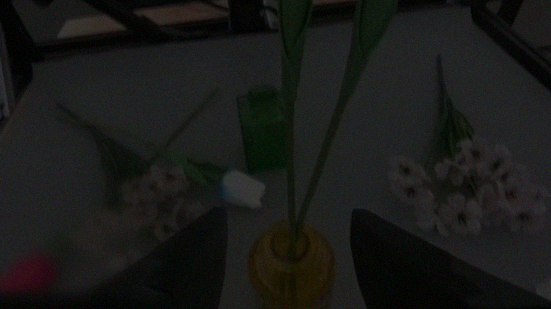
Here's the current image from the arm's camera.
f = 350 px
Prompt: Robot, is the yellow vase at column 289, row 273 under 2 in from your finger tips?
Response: No.

